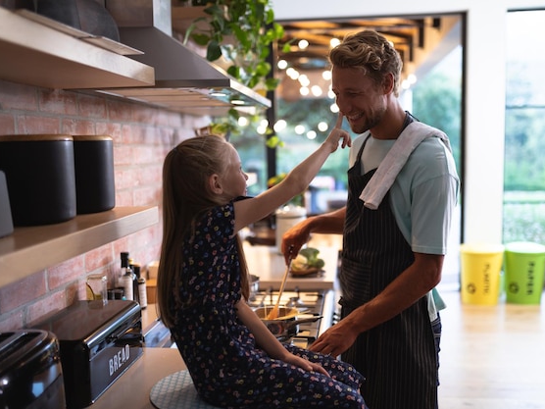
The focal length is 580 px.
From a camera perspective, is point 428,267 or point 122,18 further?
point 122,18

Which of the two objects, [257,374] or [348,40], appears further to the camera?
[348,40]

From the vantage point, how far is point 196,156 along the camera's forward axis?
1396mm

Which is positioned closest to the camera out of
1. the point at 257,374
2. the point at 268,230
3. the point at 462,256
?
the point at 257,374

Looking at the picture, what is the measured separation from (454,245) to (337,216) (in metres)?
4.07

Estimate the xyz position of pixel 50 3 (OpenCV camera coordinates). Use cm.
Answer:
(-47, -42, 124)

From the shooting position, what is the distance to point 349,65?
1.62m

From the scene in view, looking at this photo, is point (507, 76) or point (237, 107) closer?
point (237, 107)

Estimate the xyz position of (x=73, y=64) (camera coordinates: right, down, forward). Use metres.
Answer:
(-0.38, -0.27, 1.13)

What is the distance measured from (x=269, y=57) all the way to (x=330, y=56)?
13.0 feet

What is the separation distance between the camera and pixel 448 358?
380 centimetres

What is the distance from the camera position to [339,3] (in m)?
5.10

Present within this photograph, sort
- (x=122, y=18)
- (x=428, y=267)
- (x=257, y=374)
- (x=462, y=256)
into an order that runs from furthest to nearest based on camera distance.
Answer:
1. (x=462, y=256)
2. (x=122, y=18)
3. (x=428, y=267)
4. (x=257, y=374)

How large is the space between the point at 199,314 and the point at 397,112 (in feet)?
2.83

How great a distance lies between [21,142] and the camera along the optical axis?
115 cm

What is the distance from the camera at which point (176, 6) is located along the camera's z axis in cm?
264

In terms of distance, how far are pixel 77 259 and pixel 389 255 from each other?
935 mm

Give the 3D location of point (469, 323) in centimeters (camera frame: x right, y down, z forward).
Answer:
(151, 91, 445)

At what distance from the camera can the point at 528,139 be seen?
5.30 metres

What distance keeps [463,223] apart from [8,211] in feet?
15.4

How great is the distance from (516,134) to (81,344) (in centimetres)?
490

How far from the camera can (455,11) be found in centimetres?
501

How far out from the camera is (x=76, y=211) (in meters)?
1.39
